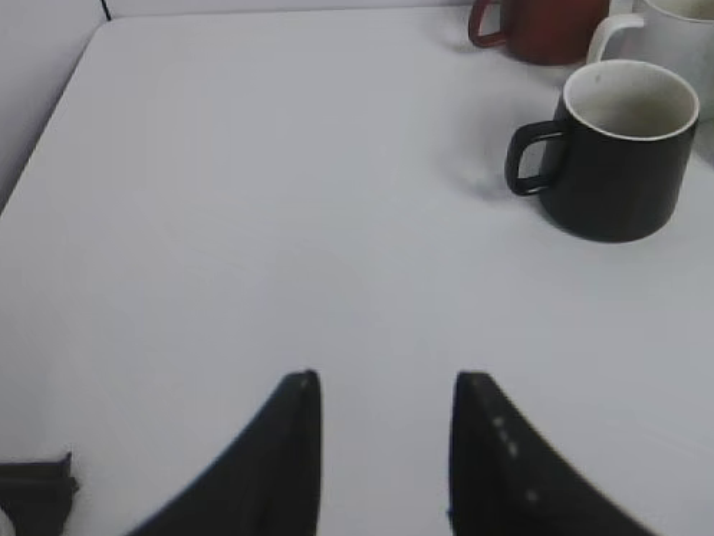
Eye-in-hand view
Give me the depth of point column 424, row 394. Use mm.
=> About 390 mm.
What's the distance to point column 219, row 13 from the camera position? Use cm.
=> It's roughly 68.5 cm from the lens.
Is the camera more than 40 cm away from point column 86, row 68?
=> Yep.
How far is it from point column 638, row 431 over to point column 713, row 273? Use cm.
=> They're about 12.6 cm apart.
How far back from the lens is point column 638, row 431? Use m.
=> Depth: 0.368 m.
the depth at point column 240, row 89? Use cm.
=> Looks like 59.4 cm.
